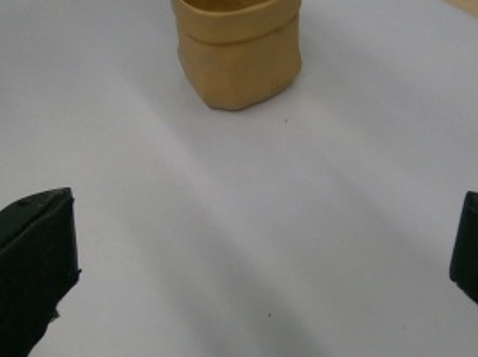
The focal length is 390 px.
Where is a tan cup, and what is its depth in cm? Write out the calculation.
Pixel: (239, 52)
Edge pixels: (179, 34), (296, 34)
Span in pixels = 296 − 179 = 117 px
Physical span ≈ 7.1 cm
Depth = focal length × physical span ÷ span in pixels = 390 × 7.1 ÷ 117 = 23.7 cm
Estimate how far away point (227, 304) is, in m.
0.197
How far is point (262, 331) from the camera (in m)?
0.190
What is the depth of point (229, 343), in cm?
18.7
